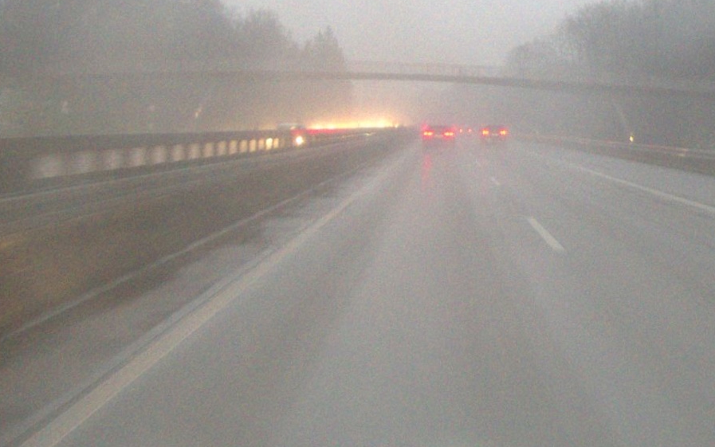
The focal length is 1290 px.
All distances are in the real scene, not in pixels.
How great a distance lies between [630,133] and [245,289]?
56.2 m

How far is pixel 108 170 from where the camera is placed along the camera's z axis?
16.1 metres

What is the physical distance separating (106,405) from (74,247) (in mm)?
6622

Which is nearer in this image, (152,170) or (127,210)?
(127,210)

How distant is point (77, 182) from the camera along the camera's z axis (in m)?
14.9

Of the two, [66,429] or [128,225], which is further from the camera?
[128,225]

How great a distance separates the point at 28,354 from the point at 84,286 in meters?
2.47

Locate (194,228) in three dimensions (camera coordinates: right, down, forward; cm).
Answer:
(-205, 4, 1654)

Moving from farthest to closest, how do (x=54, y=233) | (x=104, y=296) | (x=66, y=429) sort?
(x=54, y=233) → (x=104, y=296) → (x=66, y=429)

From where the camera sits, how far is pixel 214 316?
1070 cm

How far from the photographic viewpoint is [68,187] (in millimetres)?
14870

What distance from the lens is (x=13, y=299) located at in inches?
388

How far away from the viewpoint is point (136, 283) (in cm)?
1227

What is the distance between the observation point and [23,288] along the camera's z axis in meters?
10.4

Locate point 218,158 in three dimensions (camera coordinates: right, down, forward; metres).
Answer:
(-2.57, -1.17, 24.18)

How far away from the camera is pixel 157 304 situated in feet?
38.2

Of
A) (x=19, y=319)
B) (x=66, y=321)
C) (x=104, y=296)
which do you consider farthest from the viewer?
(x=104, y=296)

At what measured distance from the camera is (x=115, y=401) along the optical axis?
7.55 m

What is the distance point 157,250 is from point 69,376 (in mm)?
5259

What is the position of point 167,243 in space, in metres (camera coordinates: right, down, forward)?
(-2.15, 0.20, 15.03)

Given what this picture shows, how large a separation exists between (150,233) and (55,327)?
609 centimetres

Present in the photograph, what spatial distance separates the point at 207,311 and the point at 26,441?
4.39m

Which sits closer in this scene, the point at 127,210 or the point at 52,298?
the point at 52,298
